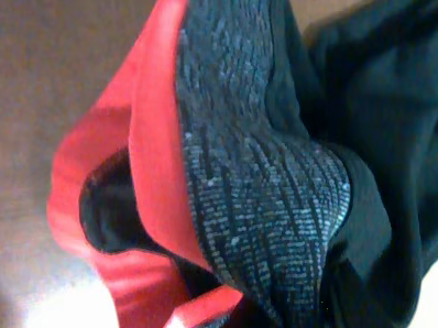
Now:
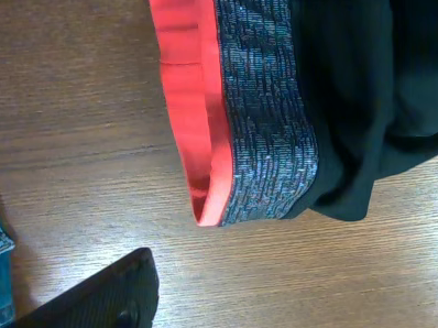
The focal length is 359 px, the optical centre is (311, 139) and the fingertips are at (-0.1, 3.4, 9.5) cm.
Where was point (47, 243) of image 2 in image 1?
[22, 290]
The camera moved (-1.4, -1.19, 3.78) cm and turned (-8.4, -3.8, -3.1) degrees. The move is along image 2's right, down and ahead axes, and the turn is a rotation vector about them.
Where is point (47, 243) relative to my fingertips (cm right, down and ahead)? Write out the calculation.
Match in image 1: (22, 290)
Lens distortion: small
Corrected for the turn = (22, 290) rotated by (8.4, 3.8, 3.1) degrees = (65, 212)
Shift in y = 212 - 243 = -31 px
Pixels from centre = 212 - 139 = 73 px
Depth = (focal length * move down - pixels from centre * move ahead) / shift = (359 * (-1.19) - 73 * 3.78) / (-31) = (-427.21 - 275.94) / (-31) = -703.15 / (-31) = 22.7 cm
Right of the camera ≈ -16.9 cm
Down from the camera ≈ 6.7 cm
Offset = (right, down, depth) - fingertips = (-16.9, 6.7, 22.7) - (-0.1, 3.4, 9.5) = (-16.8, 3.3, 13.2) cm
Between the fingers? no
